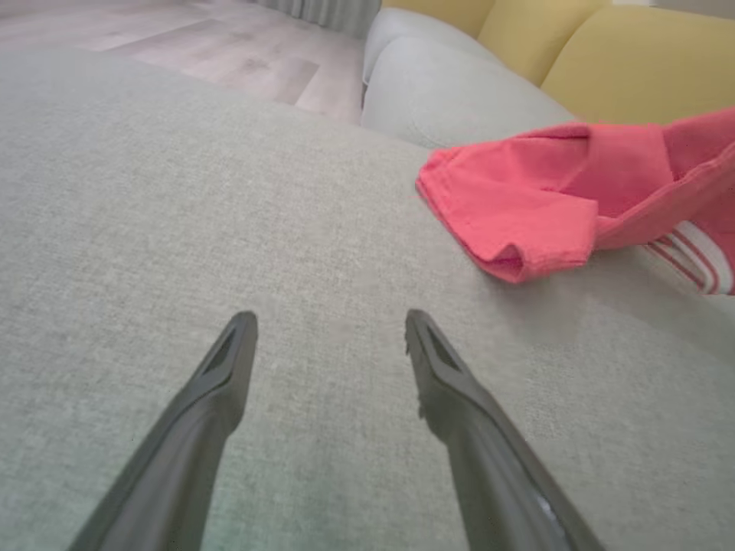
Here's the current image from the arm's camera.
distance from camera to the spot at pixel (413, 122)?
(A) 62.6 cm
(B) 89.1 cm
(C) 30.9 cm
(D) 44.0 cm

A

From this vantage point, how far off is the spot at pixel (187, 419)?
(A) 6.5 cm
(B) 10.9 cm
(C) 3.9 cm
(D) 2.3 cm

A

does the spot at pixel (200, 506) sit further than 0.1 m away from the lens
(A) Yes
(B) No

B

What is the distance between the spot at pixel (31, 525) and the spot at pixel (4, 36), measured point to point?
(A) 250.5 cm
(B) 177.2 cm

B

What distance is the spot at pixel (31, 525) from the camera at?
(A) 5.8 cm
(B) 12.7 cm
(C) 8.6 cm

C

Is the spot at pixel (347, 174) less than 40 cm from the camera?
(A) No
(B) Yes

B

